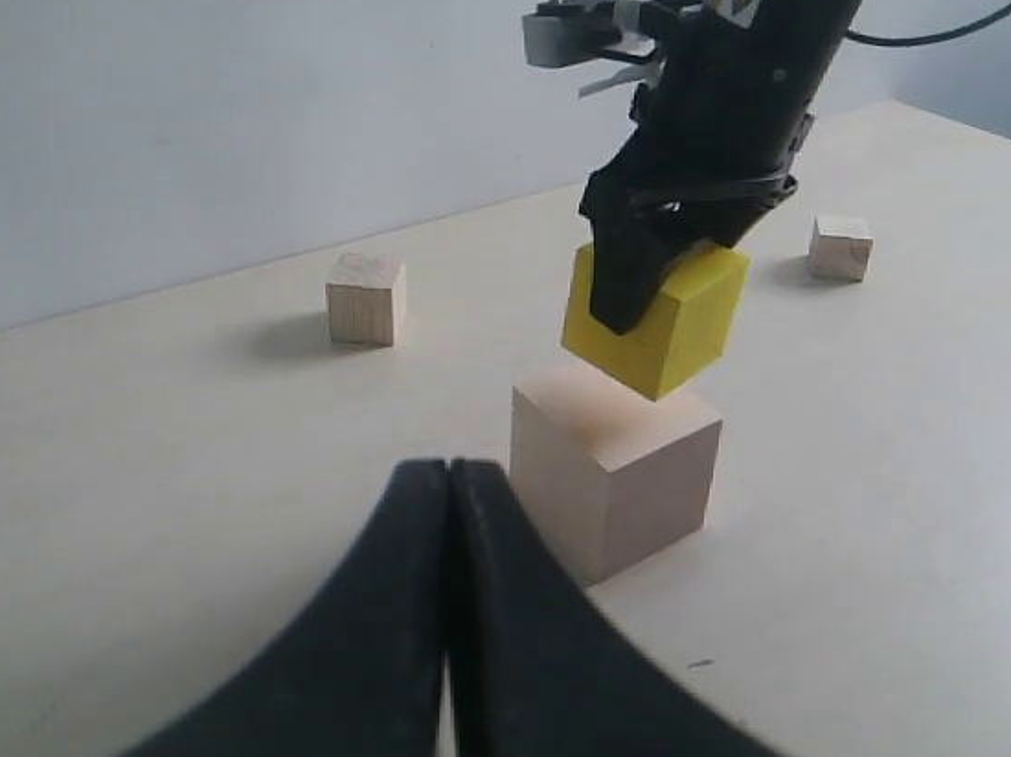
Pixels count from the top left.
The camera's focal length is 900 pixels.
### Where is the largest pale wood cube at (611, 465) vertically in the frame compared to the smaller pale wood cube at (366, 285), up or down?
down

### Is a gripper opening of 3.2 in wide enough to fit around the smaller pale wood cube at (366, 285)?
yes

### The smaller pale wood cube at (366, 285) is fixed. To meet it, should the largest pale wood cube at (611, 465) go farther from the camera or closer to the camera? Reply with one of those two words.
farther

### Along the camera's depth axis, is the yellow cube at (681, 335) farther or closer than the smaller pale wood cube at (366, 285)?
closer

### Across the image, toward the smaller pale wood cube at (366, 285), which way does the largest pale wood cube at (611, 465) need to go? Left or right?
left

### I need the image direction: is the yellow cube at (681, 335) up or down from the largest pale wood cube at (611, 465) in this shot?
up

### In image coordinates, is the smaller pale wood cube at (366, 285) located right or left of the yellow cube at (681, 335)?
left

